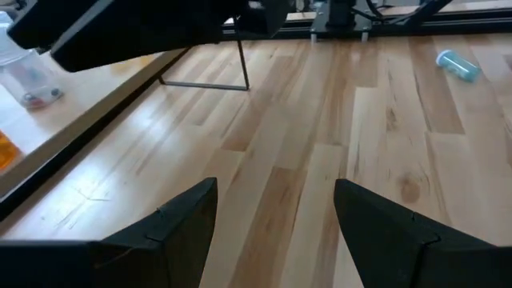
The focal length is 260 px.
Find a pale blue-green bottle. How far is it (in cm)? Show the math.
Location: (450, 61)
Opposite edges: (439, 54), (476, 76)
Span in pixels = sqrt((476 - 439)^2 + (76 - 54)^2) = 43 px
Physical span ≈ 6.5 cm
Distance from the camera = focal length * physical span / span in pixels = 260 * 6.5 / 43 = 39.3 cm
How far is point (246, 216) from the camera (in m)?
0.281
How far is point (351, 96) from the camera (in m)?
0.410
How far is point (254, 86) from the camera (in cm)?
48.0
